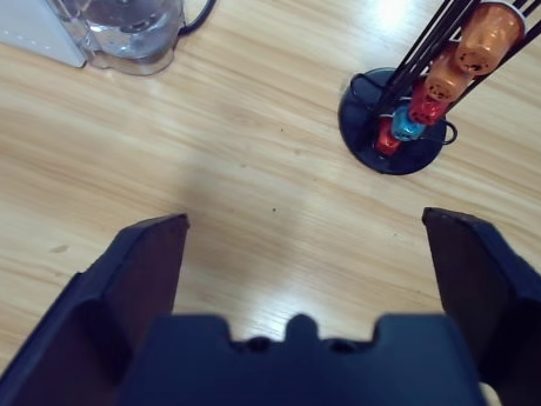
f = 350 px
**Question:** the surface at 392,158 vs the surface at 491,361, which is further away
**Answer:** the surface at 392,158

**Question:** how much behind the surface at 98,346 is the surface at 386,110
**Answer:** approx. 9.1 inches

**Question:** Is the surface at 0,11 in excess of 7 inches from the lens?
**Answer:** yep

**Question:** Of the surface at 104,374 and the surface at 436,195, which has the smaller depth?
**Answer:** the surface at 104,374

